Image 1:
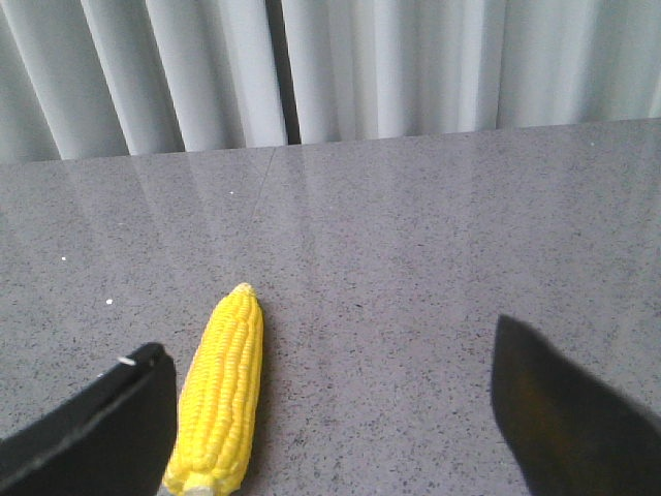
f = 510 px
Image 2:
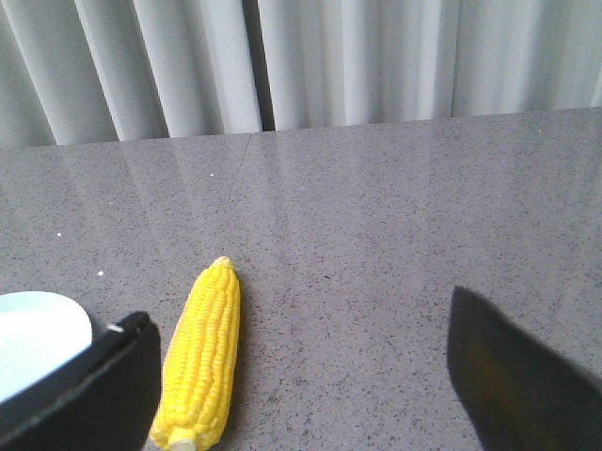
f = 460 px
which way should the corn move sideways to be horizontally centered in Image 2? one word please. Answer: right
